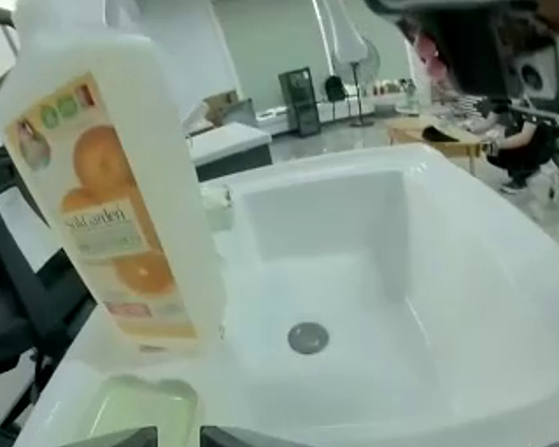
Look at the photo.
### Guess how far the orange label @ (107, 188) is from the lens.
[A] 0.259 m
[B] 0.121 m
B

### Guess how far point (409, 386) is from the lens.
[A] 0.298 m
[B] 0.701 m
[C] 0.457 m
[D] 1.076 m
A

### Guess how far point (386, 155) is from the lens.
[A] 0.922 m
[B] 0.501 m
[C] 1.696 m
B

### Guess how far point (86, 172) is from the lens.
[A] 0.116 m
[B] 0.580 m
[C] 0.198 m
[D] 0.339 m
A

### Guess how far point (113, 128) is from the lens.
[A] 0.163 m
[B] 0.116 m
B

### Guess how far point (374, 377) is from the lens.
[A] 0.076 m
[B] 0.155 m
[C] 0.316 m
C

